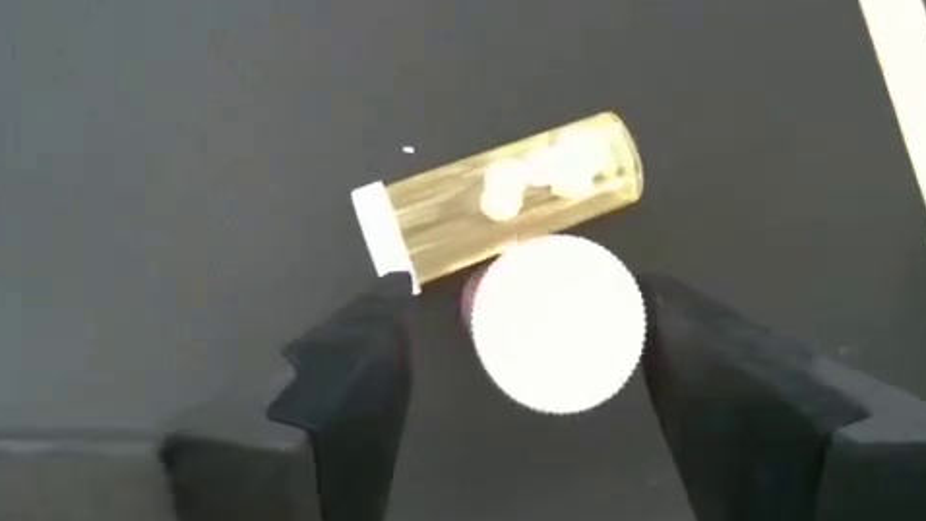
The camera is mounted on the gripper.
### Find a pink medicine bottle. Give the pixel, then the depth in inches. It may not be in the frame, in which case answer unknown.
<556, 324>, 3.7 in

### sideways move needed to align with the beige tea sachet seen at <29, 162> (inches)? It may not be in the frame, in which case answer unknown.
unknown

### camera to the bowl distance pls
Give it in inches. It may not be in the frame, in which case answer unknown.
unknown

